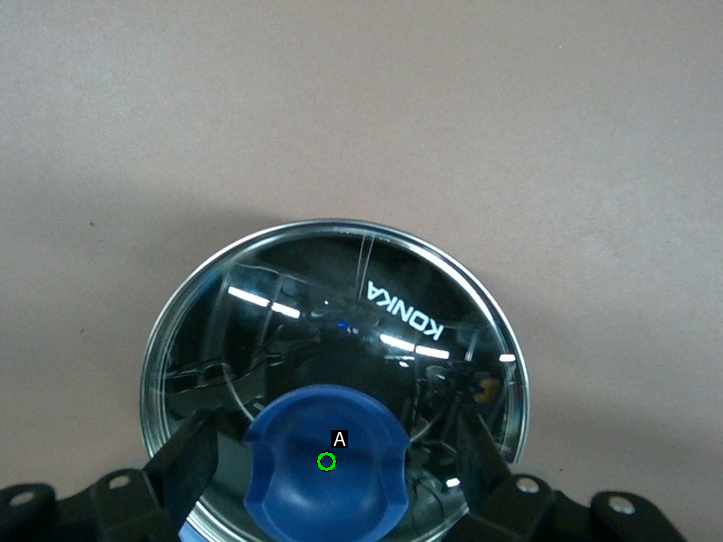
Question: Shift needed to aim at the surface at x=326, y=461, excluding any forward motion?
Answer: Left by 0.3 cm, then down by 0.0 cm

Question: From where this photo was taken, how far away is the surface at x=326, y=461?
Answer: 15.0 cm

